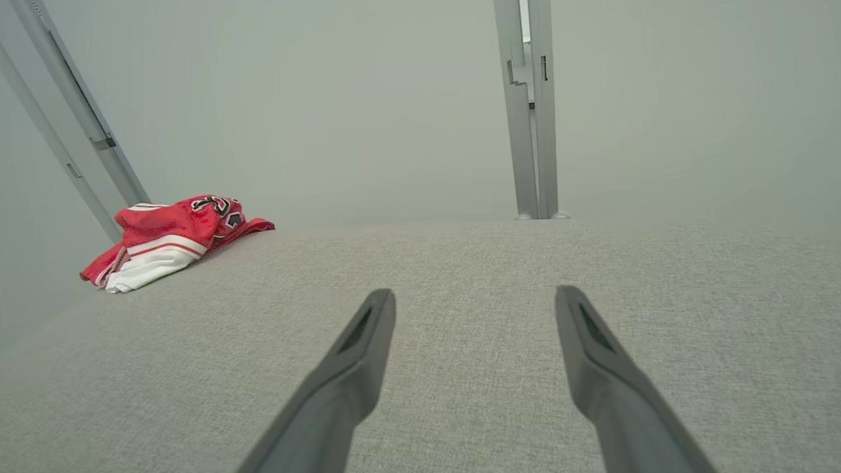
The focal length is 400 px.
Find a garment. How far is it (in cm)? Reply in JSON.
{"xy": [173, 233], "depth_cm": 48.4}
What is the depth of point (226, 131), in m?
0.847
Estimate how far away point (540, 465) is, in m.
0.195
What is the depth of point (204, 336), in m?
0.338
